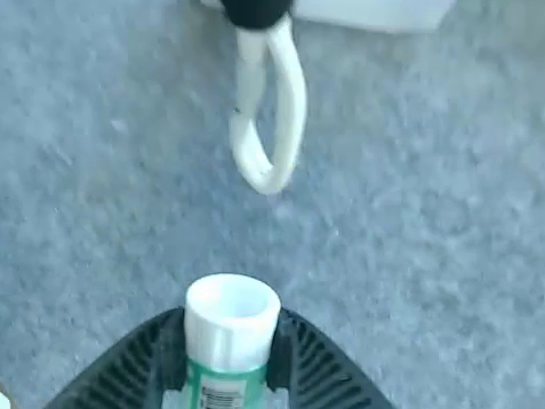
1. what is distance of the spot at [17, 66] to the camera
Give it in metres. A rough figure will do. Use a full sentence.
The camera is separated from the spot at [17, 66] by 0.28 m.
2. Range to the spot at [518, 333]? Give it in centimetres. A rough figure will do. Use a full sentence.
The z-distance from the camera to the spot at [518, 333] is 22 cm.
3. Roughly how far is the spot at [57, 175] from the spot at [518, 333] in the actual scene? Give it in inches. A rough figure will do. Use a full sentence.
Between the spot at [57, 175] and the spot at [518, 333], the distance is 9 in.
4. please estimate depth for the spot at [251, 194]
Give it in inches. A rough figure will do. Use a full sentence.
Relative to the camera, the spot at [251, 194] sits at a depth of 10 in.
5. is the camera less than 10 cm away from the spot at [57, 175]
No.
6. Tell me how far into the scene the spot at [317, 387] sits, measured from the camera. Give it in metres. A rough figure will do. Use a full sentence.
Relative to the camera, the spot at [317, 387] sits at a depth of 0.09 m.
